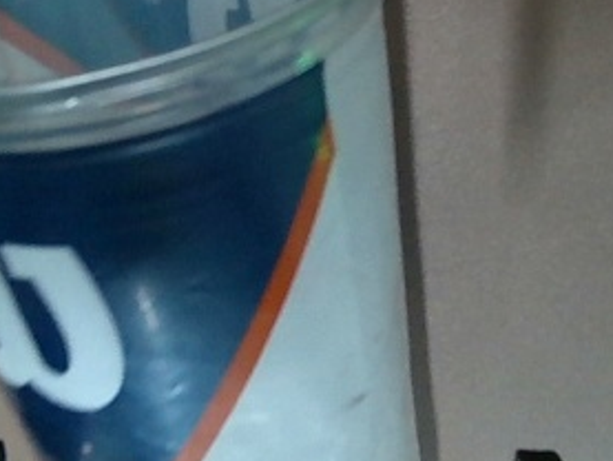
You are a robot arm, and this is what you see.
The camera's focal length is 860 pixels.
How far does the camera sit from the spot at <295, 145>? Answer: 0.100 meters
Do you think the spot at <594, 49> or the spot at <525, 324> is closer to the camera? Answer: the spot at <594, 49>
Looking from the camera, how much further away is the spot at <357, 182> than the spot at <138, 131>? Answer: 0.022 meters
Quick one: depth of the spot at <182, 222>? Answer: 0.098 meters
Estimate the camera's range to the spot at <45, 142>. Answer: 0.089 meters
